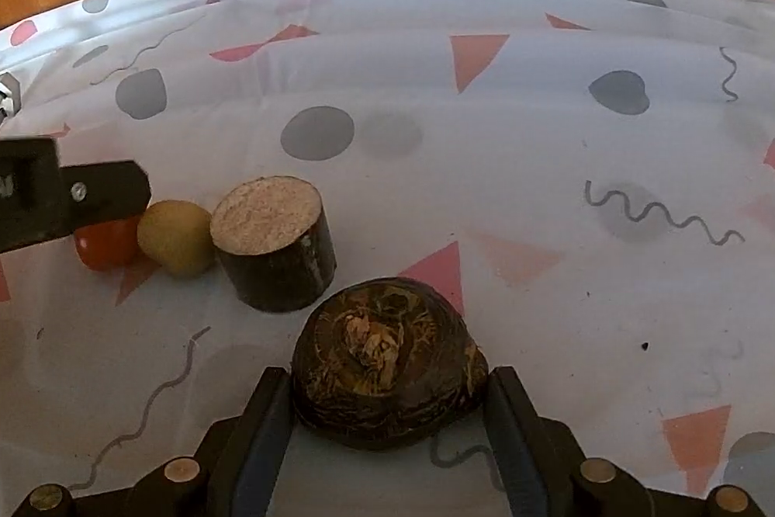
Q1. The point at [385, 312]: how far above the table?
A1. 0.9 in

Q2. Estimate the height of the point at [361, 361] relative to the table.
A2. 0.9 in

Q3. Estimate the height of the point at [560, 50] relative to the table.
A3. 0.8 in

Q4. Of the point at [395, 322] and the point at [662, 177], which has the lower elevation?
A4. The point at [662, 177]

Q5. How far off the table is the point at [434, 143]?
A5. 0.0 in

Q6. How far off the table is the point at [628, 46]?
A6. 1.0 in

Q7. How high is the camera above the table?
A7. 4.7 in

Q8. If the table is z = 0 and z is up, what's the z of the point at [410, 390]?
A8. 0.8 in

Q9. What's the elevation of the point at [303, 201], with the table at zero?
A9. 0.8 in

